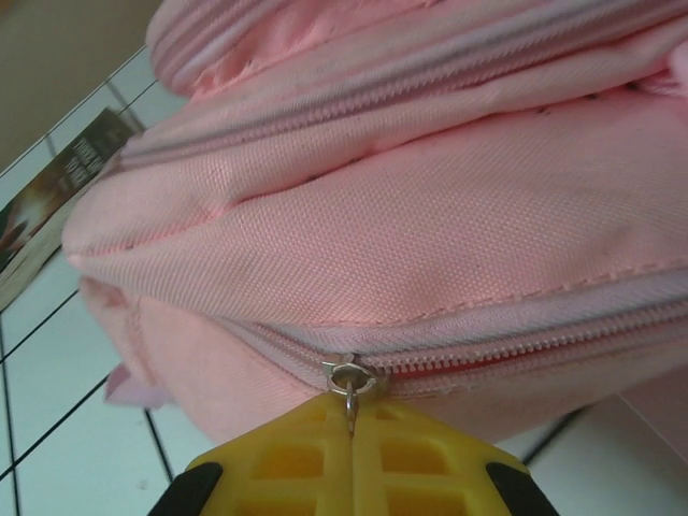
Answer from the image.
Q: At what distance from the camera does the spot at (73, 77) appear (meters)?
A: The depth is 0.560 meters.
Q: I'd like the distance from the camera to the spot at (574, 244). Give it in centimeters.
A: Estimated at 7.8 centimeters.
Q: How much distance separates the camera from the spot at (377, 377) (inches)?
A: It's about 3.2 inches away.
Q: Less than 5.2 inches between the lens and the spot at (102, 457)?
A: No.
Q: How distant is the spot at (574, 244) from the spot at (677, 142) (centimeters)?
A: I'd say 3.4 centimeters.
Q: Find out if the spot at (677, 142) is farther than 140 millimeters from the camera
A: No.
